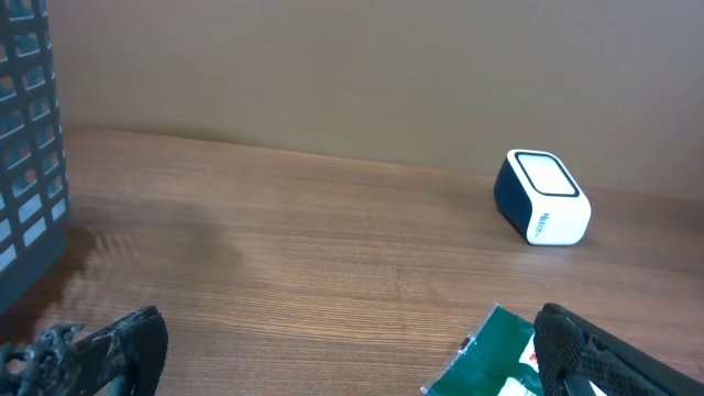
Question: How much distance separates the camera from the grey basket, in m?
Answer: 0.272 m.

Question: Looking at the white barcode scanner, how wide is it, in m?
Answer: 0.141 m.

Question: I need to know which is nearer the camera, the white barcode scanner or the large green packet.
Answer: The large green packet.

